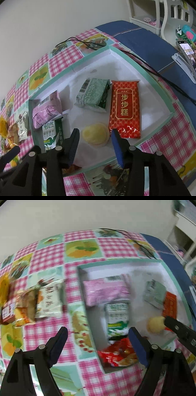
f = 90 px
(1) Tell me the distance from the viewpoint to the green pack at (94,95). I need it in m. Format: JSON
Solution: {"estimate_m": 0.170}
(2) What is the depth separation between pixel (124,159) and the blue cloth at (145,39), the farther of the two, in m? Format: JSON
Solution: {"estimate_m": 0.192}
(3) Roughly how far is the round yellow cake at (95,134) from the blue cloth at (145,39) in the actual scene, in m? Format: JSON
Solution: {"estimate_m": 0.345}
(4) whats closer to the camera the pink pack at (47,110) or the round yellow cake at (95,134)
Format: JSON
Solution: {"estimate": "round yellow cake"}
